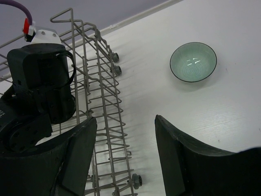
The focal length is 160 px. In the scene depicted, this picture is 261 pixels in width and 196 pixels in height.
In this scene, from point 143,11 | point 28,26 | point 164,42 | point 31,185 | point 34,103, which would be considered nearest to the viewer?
point 31,185

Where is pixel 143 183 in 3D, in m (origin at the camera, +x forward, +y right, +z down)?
(0.410, 0.031, 0.215)

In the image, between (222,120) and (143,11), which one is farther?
(143,11)

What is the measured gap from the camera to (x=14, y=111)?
0.678ft

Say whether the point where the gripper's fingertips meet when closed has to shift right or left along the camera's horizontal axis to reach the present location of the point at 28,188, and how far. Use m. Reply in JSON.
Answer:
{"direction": "left", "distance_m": 0.031}

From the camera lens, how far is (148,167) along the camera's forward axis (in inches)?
16.45

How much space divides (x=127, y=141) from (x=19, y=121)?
30.2 cm

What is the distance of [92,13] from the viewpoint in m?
0.55

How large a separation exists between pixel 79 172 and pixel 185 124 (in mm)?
363

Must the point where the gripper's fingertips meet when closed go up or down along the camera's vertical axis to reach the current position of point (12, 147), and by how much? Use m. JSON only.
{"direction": "down", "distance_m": 0.040}

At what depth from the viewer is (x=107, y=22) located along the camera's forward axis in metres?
0.60

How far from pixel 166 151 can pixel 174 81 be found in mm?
381

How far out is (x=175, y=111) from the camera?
1.429 feet

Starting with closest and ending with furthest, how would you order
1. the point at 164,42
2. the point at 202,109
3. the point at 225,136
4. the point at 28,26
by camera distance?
the point at 28,26, the point at 225,136, the point at 202,109, the point at 164,42

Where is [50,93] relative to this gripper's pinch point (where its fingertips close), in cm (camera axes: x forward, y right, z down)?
(8.2, -11.1, -2.8)

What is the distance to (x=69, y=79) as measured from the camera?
0.842 feet

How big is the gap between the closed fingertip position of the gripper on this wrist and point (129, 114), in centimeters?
32.9

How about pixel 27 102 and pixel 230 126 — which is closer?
pixel 27 102

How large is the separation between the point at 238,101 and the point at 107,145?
0.36 meters

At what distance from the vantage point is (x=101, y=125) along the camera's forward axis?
0.50 metres

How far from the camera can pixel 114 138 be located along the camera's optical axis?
46.2 cm

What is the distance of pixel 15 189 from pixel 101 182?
434 millimetres

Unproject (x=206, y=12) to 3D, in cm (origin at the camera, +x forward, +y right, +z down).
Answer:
(49.2, 23.2, -26.7)

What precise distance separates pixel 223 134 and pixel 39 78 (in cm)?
40.0

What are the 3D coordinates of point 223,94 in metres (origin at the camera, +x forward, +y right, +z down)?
(0.408, 0.236, -0.011)

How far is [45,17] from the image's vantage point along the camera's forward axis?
21.09 inches

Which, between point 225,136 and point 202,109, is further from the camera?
point 202,109
